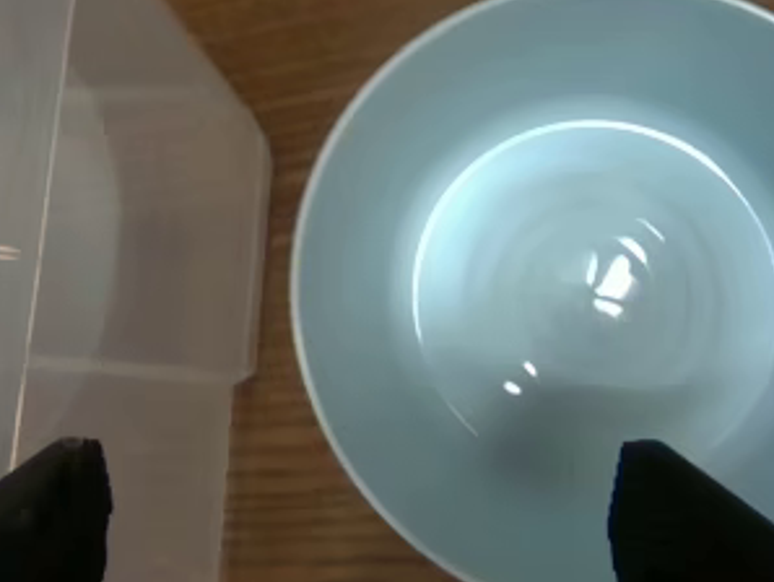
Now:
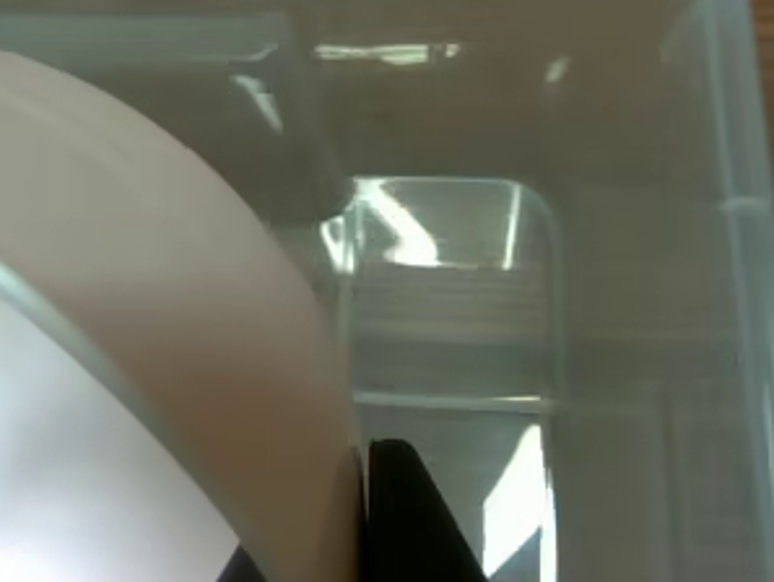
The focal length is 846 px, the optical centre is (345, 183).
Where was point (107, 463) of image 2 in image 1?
out of view
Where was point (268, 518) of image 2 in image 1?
on the gripper
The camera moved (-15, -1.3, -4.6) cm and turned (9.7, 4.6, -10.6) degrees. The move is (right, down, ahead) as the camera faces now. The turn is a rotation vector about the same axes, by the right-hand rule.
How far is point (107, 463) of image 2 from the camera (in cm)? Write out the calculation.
Match in image 1: out of view, so can't triangulate
Depth ≈ 12.4 cm
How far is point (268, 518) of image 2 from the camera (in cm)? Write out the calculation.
Match in image 1: it moves with the camera, so can't triangulate
Depth ≈ 6.7 cm
